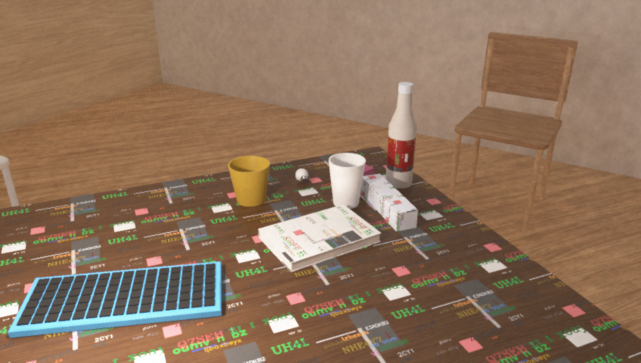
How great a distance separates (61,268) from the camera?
3.082 ft

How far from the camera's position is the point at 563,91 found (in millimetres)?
2672

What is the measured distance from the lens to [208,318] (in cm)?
82.2

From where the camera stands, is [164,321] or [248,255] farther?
[248,255]

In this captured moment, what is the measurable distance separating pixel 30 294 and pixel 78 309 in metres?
0.10

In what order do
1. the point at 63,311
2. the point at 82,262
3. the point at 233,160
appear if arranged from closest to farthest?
the point at 63,311, the point at 82,262, the point at 233,160

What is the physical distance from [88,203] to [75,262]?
0.23 meters

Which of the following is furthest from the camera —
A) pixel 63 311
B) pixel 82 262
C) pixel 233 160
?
pixel 233 160

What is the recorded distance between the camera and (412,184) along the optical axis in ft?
4.06

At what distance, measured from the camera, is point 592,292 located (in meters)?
2.22

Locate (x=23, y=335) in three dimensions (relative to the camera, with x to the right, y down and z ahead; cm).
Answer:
(-42.8, 22.2, 78.3)

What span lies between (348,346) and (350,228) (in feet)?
0.97

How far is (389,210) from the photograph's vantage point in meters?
1.06

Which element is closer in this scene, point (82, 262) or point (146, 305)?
point (146, 305)

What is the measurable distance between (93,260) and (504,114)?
2338mm

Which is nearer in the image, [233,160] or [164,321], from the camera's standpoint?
[164,321]

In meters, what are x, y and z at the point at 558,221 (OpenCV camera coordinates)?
(1.195, 0.203, 2.731)

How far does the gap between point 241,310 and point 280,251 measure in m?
0.15

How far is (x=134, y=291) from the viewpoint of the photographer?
33.62 inches

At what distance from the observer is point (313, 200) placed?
1.17 meters

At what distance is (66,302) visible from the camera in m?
0.83

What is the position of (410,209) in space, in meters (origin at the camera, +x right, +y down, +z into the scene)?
(0.174, 0.053, 1.047)

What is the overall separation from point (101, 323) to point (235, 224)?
33.8 cm
